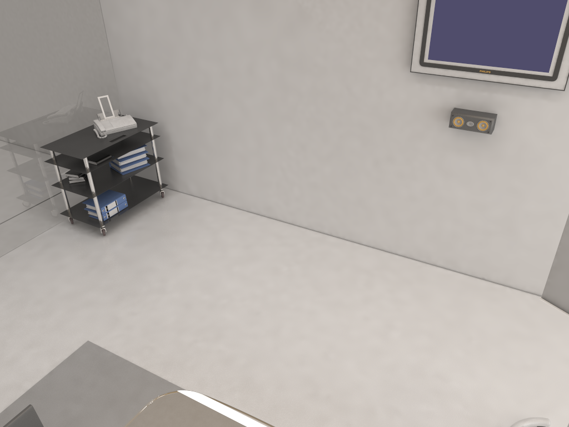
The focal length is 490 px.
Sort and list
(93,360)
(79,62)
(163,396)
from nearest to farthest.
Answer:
(163,396) → (93,360) → (79,62)

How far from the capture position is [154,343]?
3.60m

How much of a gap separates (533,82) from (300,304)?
7.52 ft

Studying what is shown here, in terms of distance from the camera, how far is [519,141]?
3494 millimetres

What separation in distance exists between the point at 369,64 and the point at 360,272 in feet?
5.65

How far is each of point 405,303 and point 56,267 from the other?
3.05 m

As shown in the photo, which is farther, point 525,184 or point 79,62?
point 79,62

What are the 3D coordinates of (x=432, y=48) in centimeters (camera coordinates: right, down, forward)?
(103, -115, 344)

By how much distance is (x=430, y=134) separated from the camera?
3.79m

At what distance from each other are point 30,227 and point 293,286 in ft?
8.68

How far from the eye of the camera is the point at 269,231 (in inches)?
190

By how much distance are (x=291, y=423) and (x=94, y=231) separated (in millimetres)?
2924

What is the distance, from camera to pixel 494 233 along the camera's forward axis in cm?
391

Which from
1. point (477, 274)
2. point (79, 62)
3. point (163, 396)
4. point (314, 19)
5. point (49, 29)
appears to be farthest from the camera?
point (79, 62)

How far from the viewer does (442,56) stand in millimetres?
3437

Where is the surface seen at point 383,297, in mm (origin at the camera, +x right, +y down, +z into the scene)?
(803, 677, 3989)

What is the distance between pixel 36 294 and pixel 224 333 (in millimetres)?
1680

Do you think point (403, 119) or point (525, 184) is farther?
point (403, 119)

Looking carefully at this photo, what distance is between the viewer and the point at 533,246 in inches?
150

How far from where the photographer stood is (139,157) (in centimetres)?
503

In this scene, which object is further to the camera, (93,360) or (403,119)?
(403,119)

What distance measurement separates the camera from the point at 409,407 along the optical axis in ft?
10.2

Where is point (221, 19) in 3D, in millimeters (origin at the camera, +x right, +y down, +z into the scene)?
(-538, -1671, 4241)
